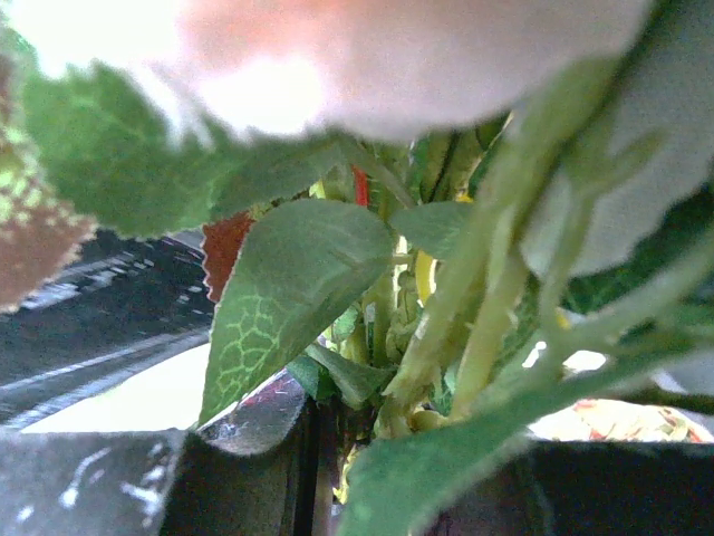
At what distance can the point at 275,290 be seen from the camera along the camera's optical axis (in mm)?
96

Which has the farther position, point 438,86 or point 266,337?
point 266,337

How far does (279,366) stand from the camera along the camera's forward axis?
0.10 metres

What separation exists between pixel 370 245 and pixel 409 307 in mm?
16

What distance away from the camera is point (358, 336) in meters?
0.10

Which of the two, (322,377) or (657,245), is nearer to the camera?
(657,245)

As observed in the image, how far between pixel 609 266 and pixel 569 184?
1.3 centimetres

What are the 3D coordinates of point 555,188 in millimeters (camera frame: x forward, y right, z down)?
(61, 26, -10)

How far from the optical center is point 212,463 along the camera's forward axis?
0.137 ft

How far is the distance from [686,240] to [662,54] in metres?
0.02

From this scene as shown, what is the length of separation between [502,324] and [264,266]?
47 millimetres

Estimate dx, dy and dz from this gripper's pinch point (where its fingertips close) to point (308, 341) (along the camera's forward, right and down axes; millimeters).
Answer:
(-49, -15, -7)

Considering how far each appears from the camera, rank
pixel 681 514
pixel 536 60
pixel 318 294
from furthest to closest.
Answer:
1. pixel 318 294
2. pixel 536 60
3. pixel 681 514

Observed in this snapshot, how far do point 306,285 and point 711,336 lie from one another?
0.220 feet

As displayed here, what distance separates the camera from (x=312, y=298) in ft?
0.32

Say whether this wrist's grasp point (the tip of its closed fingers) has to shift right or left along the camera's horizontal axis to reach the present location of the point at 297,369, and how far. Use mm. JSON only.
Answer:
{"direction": "left", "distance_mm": 18}

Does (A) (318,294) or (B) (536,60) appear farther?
(A) (318,294)

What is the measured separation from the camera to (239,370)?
98mm

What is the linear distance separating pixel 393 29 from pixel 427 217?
46 mm

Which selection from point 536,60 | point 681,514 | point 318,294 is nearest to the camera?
point 681,514

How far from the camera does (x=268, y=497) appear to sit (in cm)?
5.2

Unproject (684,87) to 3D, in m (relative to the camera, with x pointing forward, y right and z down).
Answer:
(0.051, 0.036, -0.020)

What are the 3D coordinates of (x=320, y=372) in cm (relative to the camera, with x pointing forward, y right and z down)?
(10.1, -0.7, 2.2)

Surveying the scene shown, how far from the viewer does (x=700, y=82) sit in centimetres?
5.0

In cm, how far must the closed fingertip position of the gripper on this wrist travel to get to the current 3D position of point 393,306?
5.0

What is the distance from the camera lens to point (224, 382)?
9.8cm
